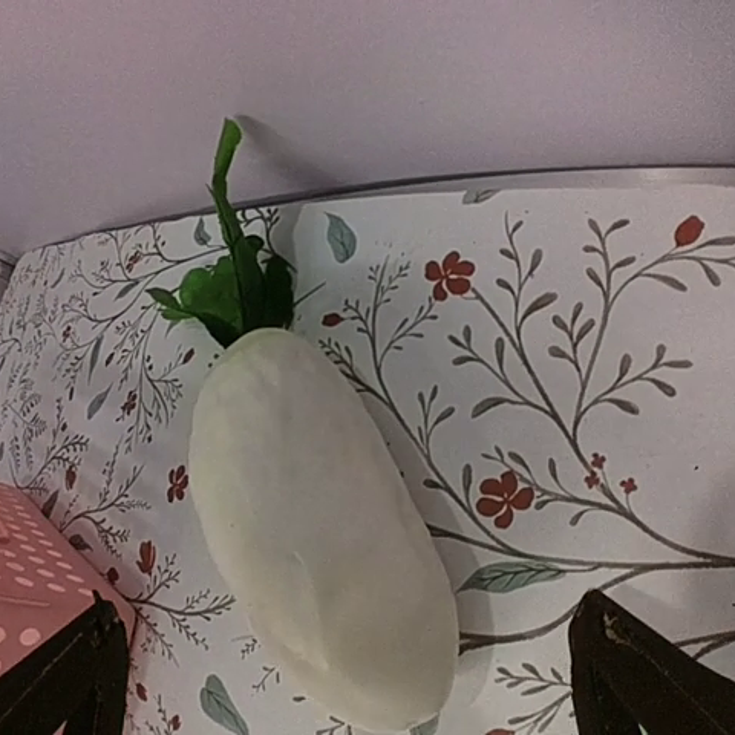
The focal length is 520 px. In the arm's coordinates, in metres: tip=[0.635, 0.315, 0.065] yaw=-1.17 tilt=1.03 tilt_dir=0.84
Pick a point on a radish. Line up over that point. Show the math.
Radish: at (319, 544)
Where the gripper would land: (393, 627)
Error right in the image ≈ -0.012 m
Error up in the image ≈ 0.019 m
Image right, in the arm's axes = (cos(yaw), sin(yaw)) = (cos(-1.17), sin(-1.17)) = (0.390, -0.921)
Image up, in the arm's axes = (-sin(yaw), cos(yaw)) = (0.921, 0.390)
Move = error right × image right + error up × image up = -0.012 × (0.390, -0.921) + 0.019 × (0.921, 0.390) = (0.013, 0.018) m
Target = tip + move = (0.635, 0.315) + (0.013, 0.018) = (0.648, 0.333) m
Distance to move = √(0.013² + 0.018²) = 0.022 m
Lined up already (within 0.02 m)? 0.022 ≥ 0.02, so no
